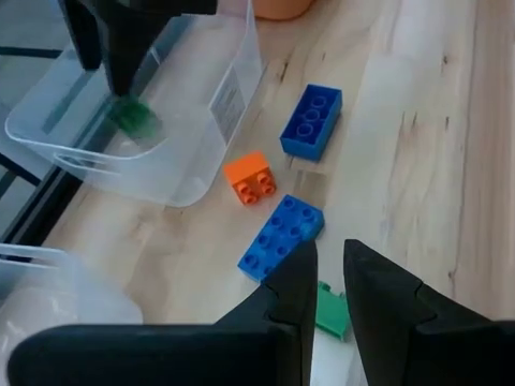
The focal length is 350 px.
Horizontally, the orange block seen at 250,176 is offset from the gripper to the left.
Along the tool axis, the orange block seen at 250,176 sits beyond the tool tip by 15.3 centimeters.
To line up with the blue block seen at 281,235, the gripper must shift left.
Along the tool axis, the blue block seen at 281,235 sits beyond the tool tip by 12.5 centimeters.
